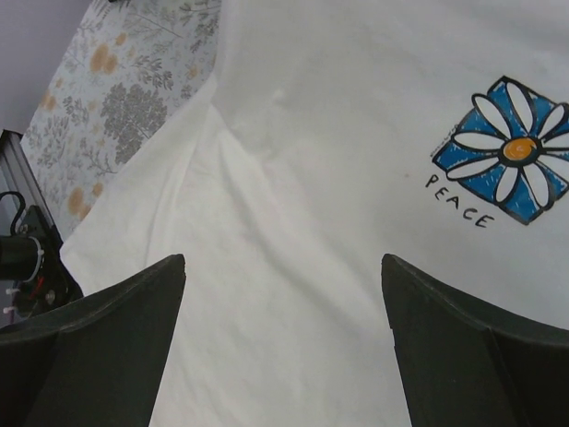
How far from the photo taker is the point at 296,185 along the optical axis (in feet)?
1.001

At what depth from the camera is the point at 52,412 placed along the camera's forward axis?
68 mm

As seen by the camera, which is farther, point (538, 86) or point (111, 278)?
point (111, 278)

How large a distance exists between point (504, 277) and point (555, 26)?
0.158 m

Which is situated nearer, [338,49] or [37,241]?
[338,49]

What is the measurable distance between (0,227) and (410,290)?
29.80 inches

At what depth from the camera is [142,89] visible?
463mm

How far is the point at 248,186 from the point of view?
33.3 cm

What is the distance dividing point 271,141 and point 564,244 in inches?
8.95

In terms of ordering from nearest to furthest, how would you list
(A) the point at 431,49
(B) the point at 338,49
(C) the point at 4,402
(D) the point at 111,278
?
(C) the point at 4,402 < (A) the point at 431,49 < (B) the point at 338,49 < (D) the point at 111,278

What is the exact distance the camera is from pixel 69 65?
0.598 m

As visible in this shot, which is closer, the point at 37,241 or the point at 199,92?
the point at 199,92

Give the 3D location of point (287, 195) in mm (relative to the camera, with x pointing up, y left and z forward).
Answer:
(15, -2, 308)

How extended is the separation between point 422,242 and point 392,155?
0.067 metres

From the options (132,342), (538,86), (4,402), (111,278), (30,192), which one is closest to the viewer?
(4,402)

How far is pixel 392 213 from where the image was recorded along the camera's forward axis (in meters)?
0.257

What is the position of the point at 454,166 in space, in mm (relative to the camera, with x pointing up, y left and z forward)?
(31, -113, 239)

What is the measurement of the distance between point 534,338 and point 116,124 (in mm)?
517

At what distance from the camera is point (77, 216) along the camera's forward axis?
0.498m

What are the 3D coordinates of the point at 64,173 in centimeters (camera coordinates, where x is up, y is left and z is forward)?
(6.0, 33.2, 54.2)

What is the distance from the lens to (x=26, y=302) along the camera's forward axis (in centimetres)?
53.3

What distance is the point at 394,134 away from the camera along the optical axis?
26.7 cm

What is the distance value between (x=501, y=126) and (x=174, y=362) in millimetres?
338
